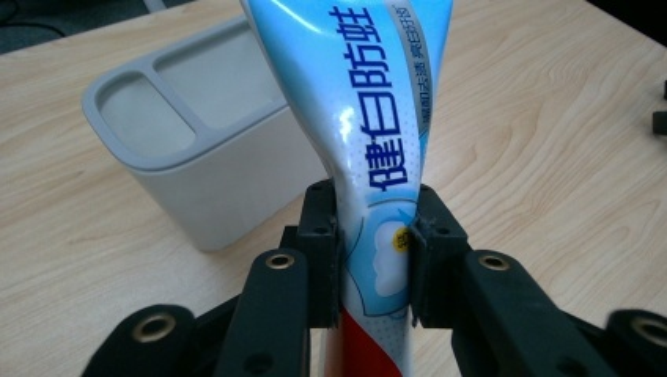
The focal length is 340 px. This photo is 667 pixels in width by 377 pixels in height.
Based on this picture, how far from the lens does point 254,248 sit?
25.0cm

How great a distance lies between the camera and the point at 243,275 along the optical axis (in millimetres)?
240

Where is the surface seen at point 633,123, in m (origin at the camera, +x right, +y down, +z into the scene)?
(0.307, -0.067, 0.348)

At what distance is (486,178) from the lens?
29.8 cm

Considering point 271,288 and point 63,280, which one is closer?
point 271,288

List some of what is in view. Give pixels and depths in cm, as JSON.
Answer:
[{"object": "holder", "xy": [189, 132], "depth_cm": 17.2}, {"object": "tube", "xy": [370, 118], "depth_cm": 8.2}]

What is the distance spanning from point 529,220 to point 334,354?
24.6cm

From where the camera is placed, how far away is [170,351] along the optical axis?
53 millimetres

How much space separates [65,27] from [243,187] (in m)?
1.59

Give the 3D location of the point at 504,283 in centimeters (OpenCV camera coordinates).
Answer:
(3.2, 1.8, 6.5)

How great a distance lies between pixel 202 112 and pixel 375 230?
15.4 cm

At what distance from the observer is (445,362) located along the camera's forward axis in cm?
22.1

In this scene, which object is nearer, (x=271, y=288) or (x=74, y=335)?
(x=271, y=288)

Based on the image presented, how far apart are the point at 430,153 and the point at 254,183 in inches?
6.84

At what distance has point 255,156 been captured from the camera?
18.0 centimetres

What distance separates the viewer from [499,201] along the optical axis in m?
0.29

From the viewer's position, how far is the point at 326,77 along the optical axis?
8.0cm

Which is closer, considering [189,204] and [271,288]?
[271,288]
